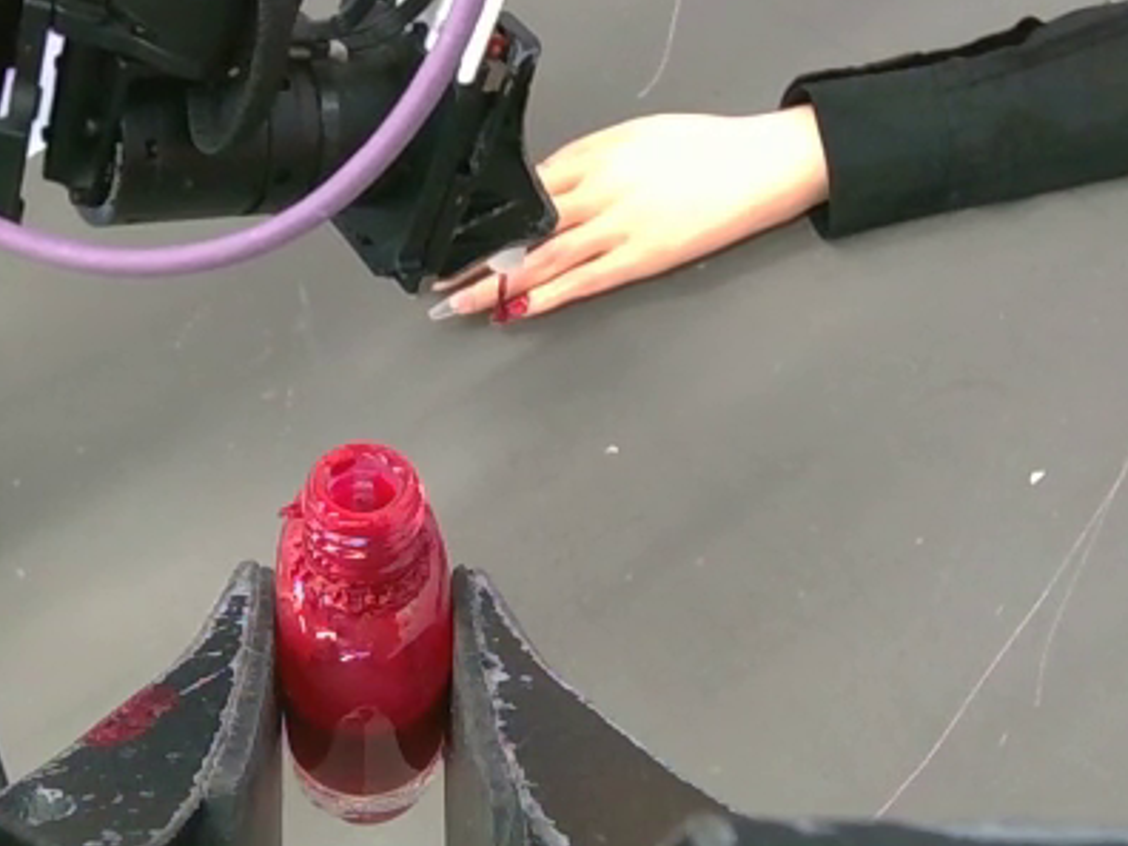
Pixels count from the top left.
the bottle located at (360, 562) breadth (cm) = 1.9
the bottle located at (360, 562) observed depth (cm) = 11.4
